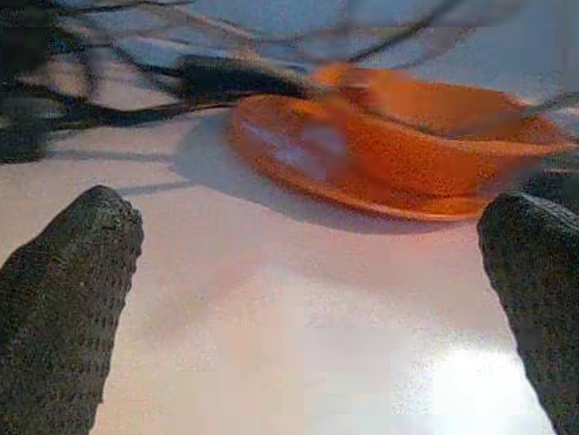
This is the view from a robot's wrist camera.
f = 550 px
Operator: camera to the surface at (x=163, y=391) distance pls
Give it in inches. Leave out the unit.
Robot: 7.5
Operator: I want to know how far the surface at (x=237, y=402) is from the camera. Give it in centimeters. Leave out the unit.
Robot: 19.3
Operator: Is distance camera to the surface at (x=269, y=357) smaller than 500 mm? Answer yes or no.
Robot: Yes.
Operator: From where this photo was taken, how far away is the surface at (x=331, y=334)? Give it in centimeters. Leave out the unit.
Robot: 23.4
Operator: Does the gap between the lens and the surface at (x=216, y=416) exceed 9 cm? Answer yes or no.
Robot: Yes.
